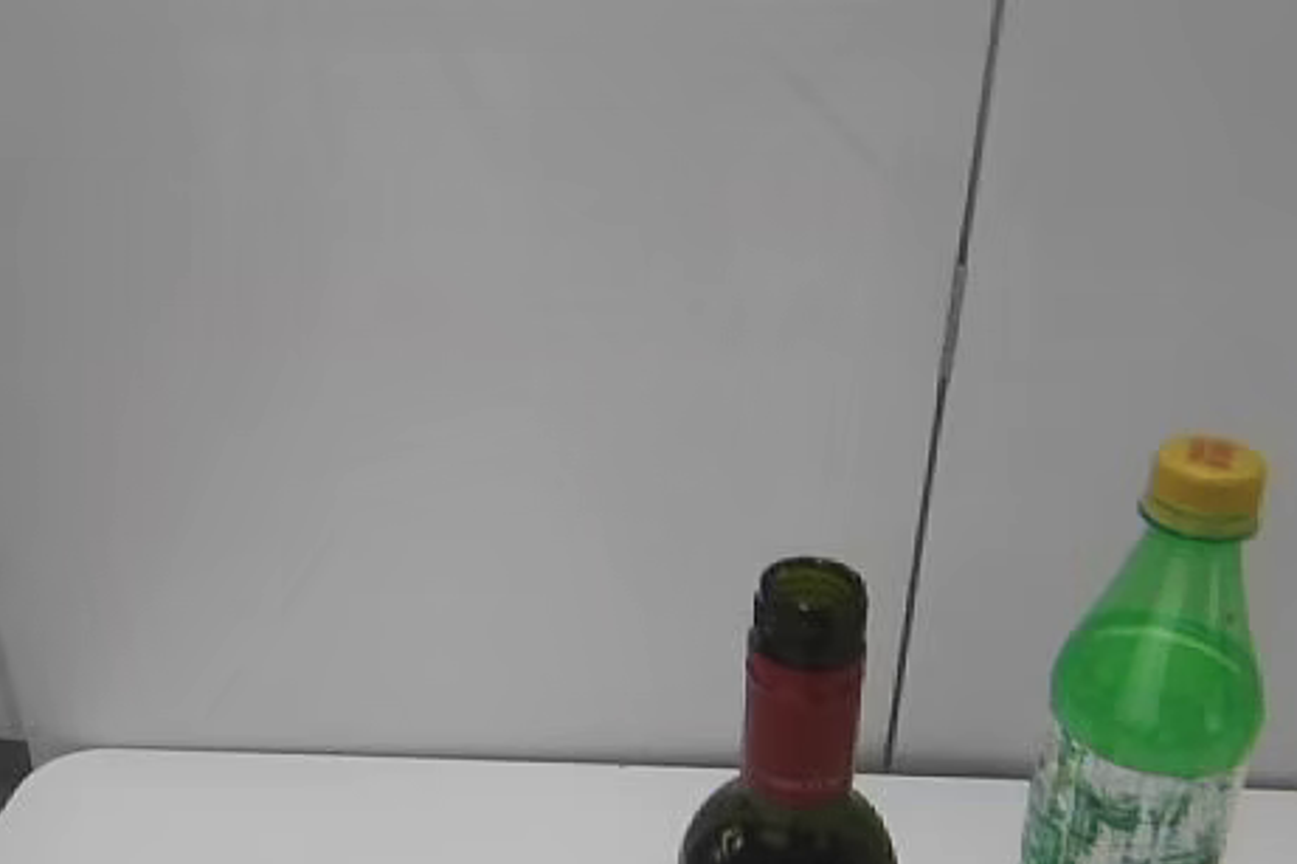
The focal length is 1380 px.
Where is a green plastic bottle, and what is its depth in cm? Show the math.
Pixel: (1154, 676)
Edge pixels: (1038, 759), (1234, 799)
Apparent size = √((1234 - 1038)² + (799 - 759)²) = 200 px
True size ≈ 5.9 cm
Depth = focal length · true size / apparent size = 1380 · 5.9 / 200 = 40.7 cm
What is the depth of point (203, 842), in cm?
60.8
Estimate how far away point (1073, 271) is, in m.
0.565
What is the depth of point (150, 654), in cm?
67.0
